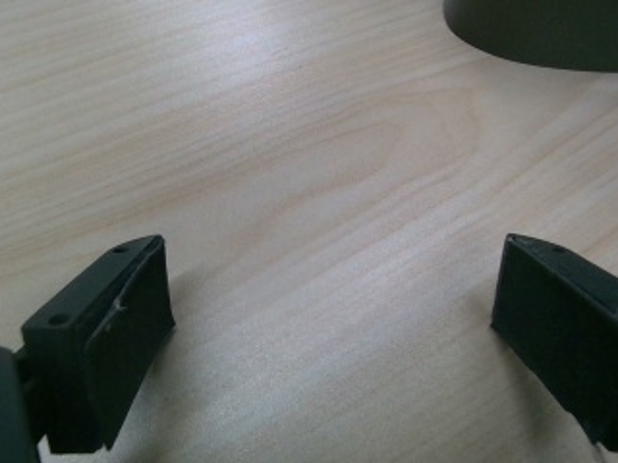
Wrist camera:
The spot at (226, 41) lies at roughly 15.1 cm from the camera.
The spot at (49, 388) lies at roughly 5.9 cm from the camera.
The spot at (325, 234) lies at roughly 11.3 cm from the camera.
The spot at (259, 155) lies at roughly 12.6 cm from the camera.
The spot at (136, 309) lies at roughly 7.2 cm from the camera.
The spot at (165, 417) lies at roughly 9.0 cm from the camera.
